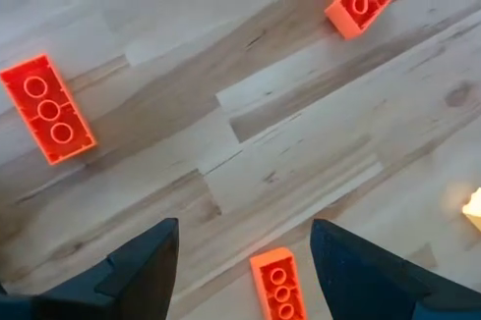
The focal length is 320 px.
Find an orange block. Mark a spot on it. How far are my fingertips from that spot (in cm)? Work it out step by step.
Where the fingertips would meet: at (250, 235), depth ≈ 11.0 cm
Orange block: at (279, 288), depth ≈ 25.9 cm
Forward = object depth - fingertip depth = 25.9 - 11.0 = 14.9 cm
Right of the fingertips ≈ 3.8 cm
Down from the fingertips ≈ 7.0 cm
Distance = √(forward² + right² + down²) = √(14.9² + 3.8² + 7.0²) = 16.9 cm
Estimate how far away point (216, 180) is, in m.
0.260
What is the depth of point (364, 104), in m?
0.287
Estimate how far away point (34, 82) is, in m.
0.201
